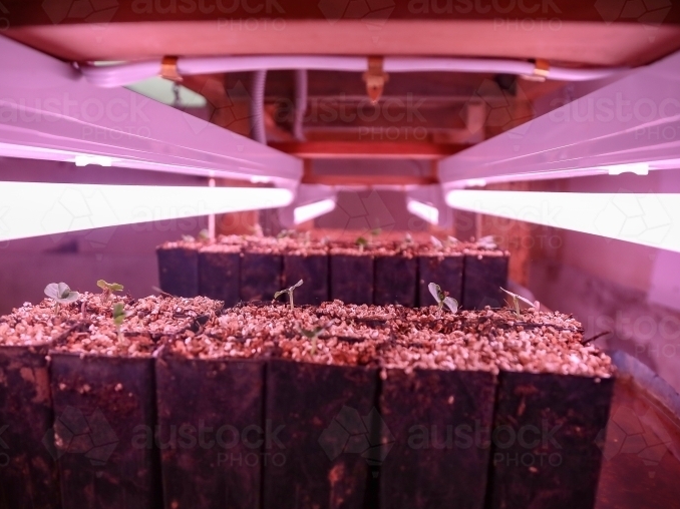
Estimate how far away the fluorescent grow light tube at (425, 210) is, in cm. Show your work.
Edge pixels: (406, 204), (438, 218)
Real size: about 7.5 cm
Apparent size = sqrt((438 - 406)^2 + (218 - 204)^2) = 35 px
Focal length: about 610 px
Depth = focal length * real size / apparent size = 610 * 7.5 / 35 = 130.7 cm
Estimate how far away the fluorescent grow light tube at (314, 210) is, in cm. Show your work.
Edge pixels: (293, 217), (336, 204)
Real size: about 9.4 cm
Apparent size = sqrt((336 - 293)^2 + (217 - 204)^2) = 45 px
Depth = focal length * real size / apparent size = 610 * 9.4 / 45 = 127.4 cm
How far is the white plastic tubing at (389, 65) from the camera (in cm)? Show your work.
Edge pixels: (85, 75), (619, 68)
Real size: about 29.1 cm
Apparent size = sqrt((619 - 85)^2 + (75 - 68)^2) = 534 px
Depth = focal length * real size / apparent size = 610 * 29.1 / 534 = 33.2 cm
